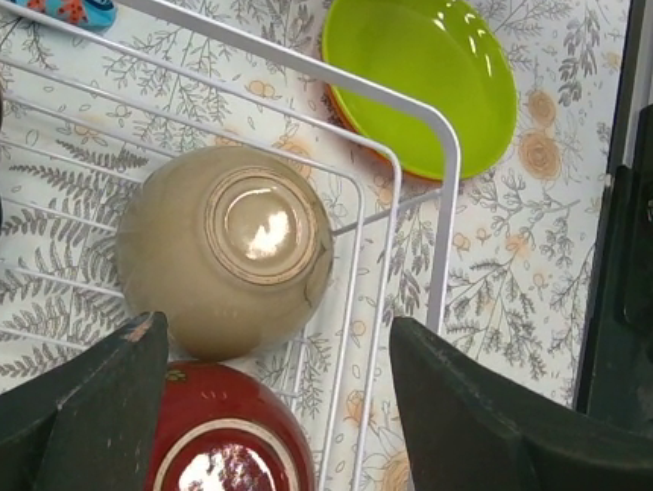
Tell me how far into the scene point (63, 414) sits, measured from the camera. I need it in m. 0.081
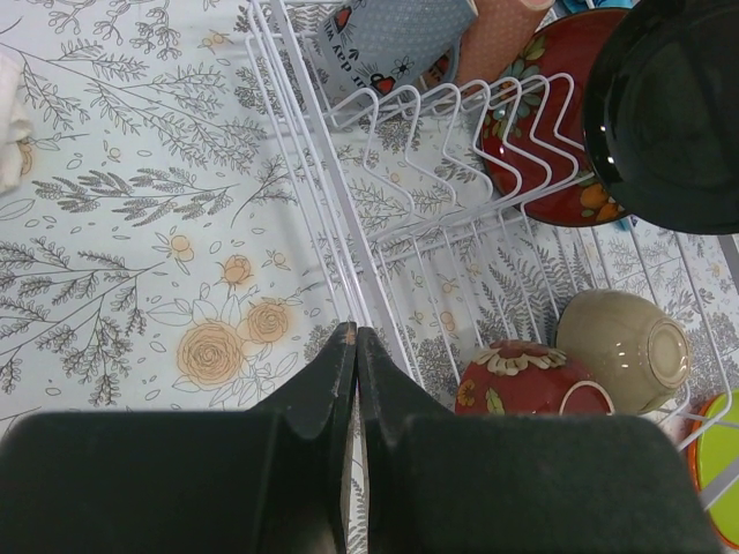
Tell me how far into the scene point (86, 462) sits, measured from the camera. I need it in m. 0.031
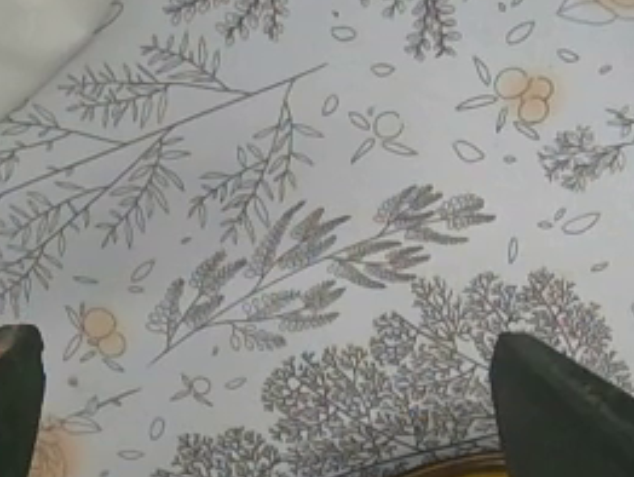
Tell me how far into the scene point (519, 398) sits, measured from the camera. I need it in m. 0.137
